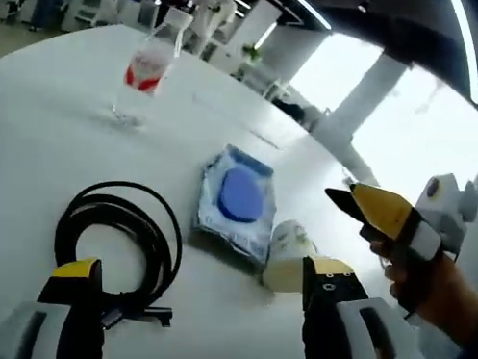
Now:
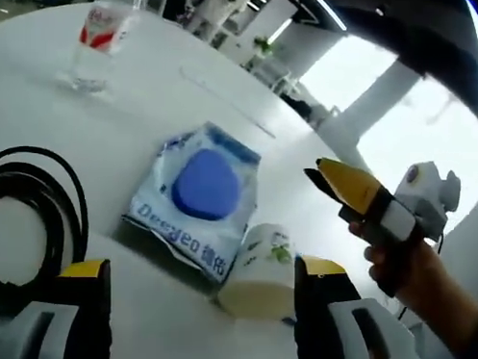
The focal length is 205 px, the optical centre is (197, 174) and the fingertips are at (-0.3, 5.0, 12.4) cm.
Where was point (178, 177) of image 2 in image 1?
[220, 193]
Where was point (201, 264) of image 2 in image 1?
[251, 253]
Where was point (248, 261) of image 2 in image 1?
[281, 247]
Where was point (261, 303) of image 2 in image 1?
[294, 279]
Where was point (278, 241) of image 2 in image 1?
[299, 231]
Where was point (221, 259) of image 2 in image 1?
[261, 248]
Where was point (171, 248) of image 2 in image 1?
[232, 244]
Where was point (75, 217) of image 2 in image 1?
[162, 235]
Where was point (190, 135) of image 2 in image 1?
[219, 157]
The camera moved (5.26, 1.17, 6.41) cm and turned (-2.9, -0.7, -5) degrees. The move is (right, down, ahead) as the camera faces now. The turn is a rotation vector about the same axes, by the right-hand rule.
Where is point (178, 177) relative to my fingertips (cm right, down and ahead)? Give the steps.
Same point in image 1: (220, 193)
Lens distortion: small
Without the rotation = (220, 193) rotated by (2.9, 0.7, 5) degrees = (221, 185)
Shift in x = 221 - 178 = 43 px
Pixels from centre = 221 - 197 = 24 px
Depth = (focal length * move right - pixels from centre * move ahead) / shift = (205 * 5.26 - 24 * 6.41) / 43 = (1078.3 - 153.84) / 43 = 924.46 / 43 = 21.5 cm
Right of the camera = (x - centre x) * depth / focal length = (178 - 197) * 21.5 / 205 = -2.0 cm
Down from the camera = (y - centre y) * depth / focal length = (177 - 174) * 21.5 / 205 = 0.3 cm
From the fingertips = (right, down, depth) - fingertips = (-2.0, 0.3, 21.5) - (-0.3, 5.0, 12.4) = (-1.7, -4.7, 9.1) cm
If I closed now, would that point be between the fingertips? no
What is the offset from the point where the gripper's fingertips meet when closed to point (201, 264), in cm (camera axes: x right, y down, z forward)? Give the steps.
Same point in image 1: (251, 253)
Lens distortion: too large to triangulate
Estimated depth ~ 15.0 cm
Right of the camera ~ 0.3 cm
Down from the camera ~ 7.1 cm
From the fingertips = (right, down, depth) - fingertips = (0.3, 7.1, 15.0) - (-0.3, 5.0, 12.4) = (0.6, 2.1, 2.6) cm
If I closed now, would that point be between the fingertips? no
